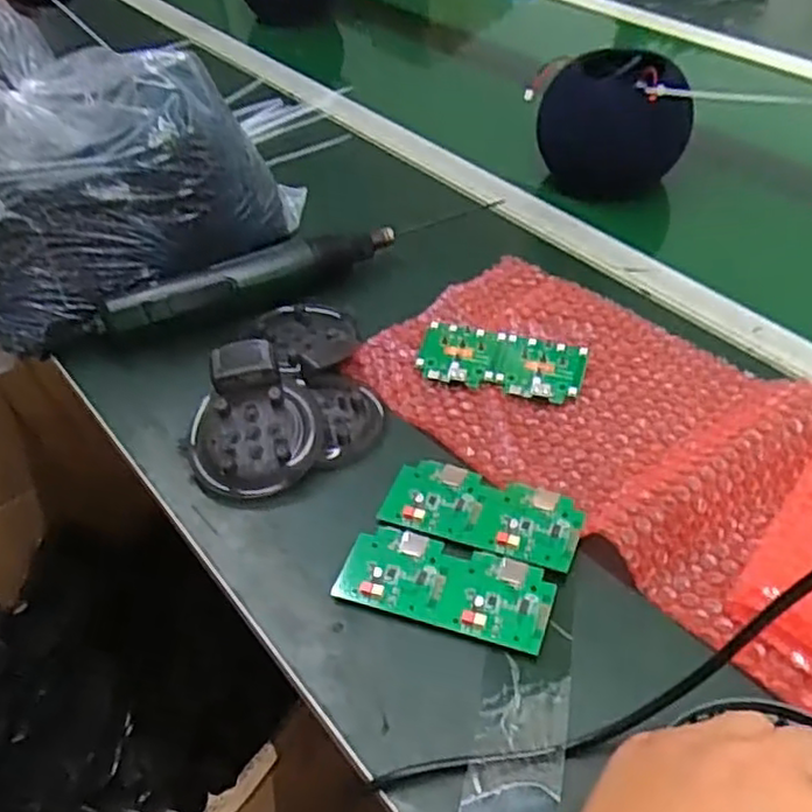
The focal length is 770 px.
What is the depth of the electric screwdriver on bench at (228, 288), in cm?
59.8
